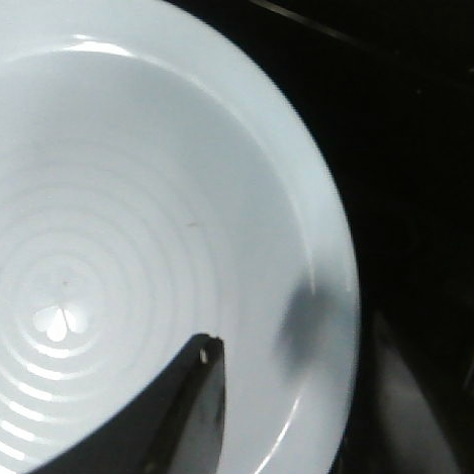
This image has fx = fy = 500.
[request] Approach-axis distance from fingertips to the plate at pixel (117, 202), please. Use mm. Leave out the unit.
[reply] 41
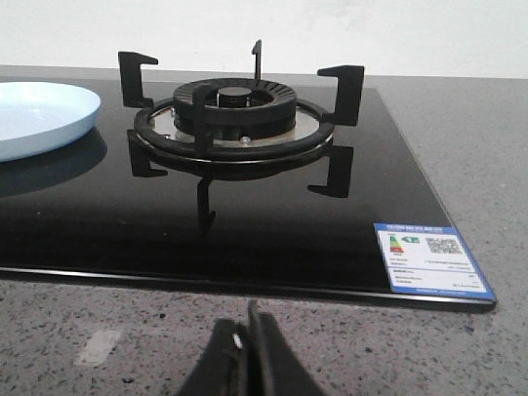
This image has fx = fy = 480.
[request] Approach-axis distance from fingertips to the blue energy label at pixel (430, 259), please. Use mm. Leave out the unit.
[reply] 132
